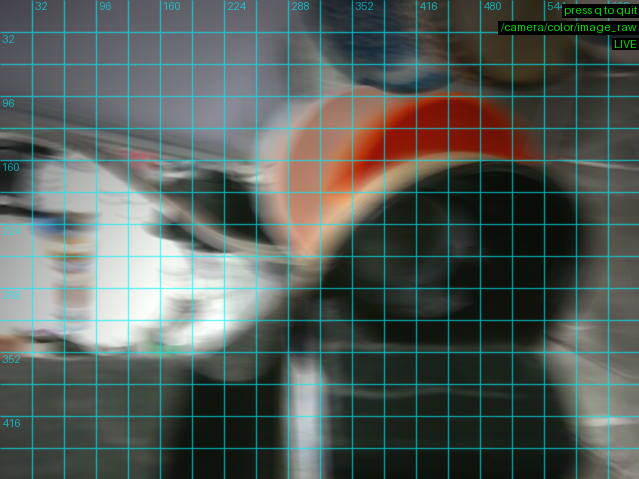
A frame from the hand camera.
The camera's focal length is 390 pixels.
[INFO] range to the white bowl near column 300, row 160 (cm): 23.3
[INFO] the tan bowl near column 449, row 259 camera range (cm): 18.4
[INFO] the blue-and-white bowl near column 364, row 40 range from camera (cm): 27.9
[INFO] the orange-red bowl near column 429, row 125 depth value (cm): 19.2
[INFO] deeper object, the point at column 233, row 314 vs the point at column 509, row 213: point at column 233, row 314
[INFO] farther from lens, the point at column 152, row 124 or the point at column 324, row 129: point at column 152, row 124
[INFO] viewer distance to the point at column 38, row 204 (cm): 45.4
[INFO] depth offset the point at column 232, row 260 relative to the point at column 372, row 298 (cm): 50.9
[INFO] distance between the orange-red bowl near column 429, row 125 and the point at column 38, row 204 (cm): 46.9
